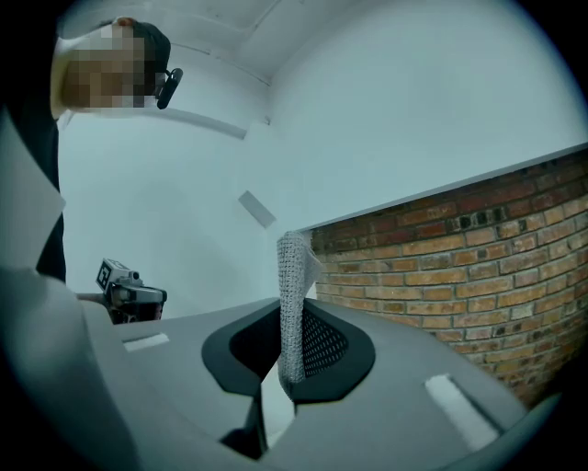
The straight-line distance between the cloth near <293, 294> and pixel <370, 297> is 25 inches.
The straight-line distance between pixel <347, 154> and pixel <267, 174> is 18 inches.
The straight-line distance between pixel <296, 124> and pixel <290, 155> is 8 inches.
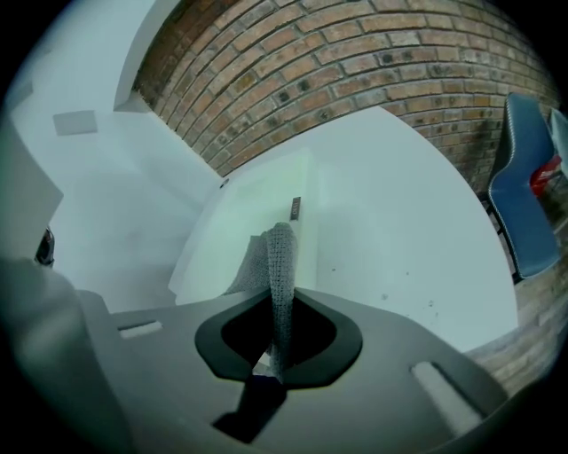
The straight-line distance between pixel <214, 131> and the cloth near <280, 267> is 26 inches.
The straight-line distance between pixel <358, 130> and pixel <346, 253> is 13 inches.
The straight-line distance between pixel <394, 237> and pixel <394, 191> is 3 inches.
